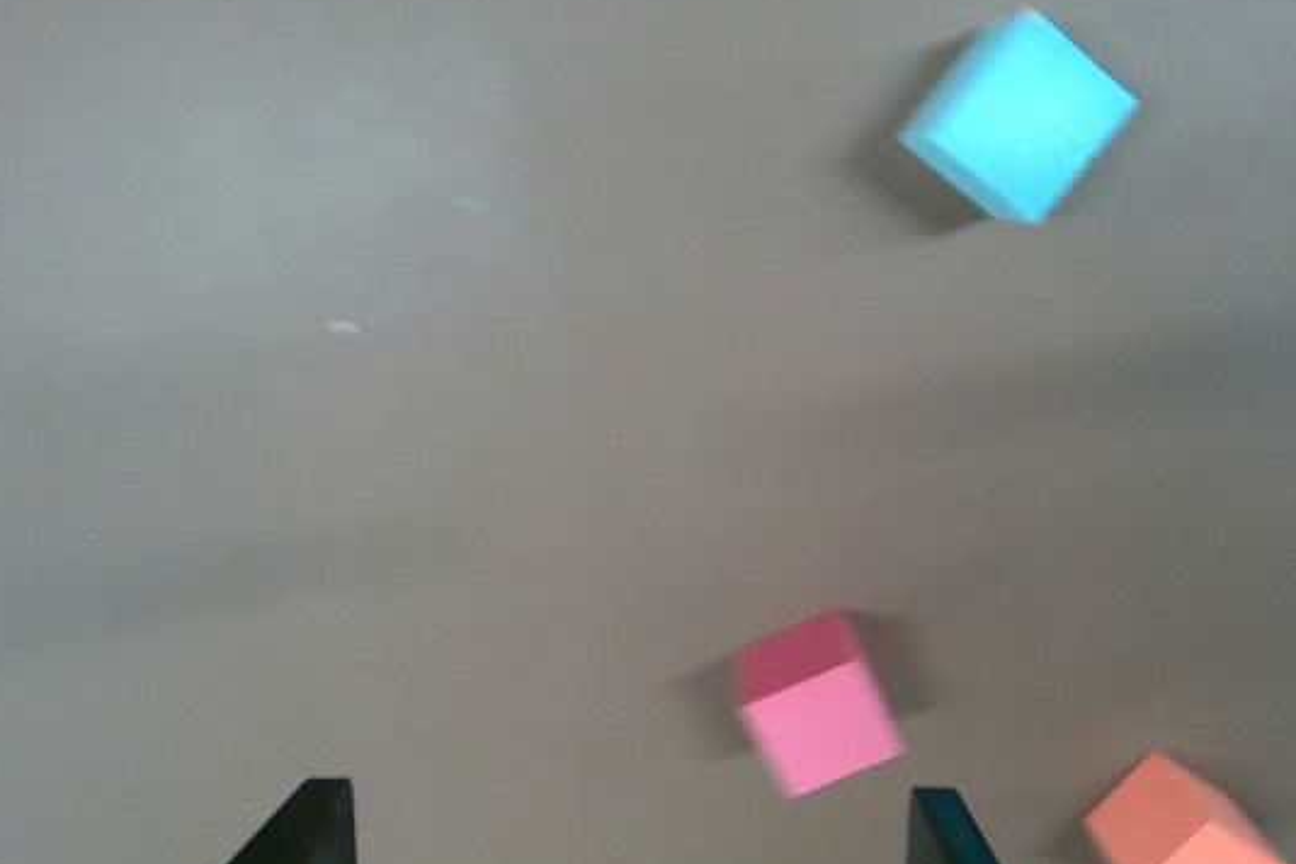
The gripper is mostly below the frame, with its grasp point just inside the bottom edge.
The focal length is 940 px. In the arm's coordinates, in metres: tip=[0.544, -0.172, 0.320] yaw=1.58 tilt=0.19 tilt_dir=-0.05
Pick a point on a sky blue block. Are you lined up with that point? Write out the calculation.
Sky blue block: at (1027, 110)
Going straight down, the gripper lands at: (678, 425)
Offset right in the image ≈ 0.144 m
Offset up in the image ≈ 0.143 m
Image right, in the arm's axes = (cos(yaw), sin(yaw)) = (cos(1.58), sin(1.58)) = (-0.009, 1.000)
Image up, in the arm's axes = (-sin(yaw), cos(yaw)) = (-1.000, -0.009)
Move = offset right × image right + offset up × image up = 0.144 × (-0.009, 1.000) + 0.143 × (-1.000, -0.009) = (-0.144, 0.143) m
Goal = tip + move = (0.544, -0.172) + (-0.144, 0.143) = (0.400, -0.029) m
Length of the move = √((-0.144)² + 0.143²) = 0.203 m
Lined up (within 0.02 m)? 0.203 ≥ 0.02, so no
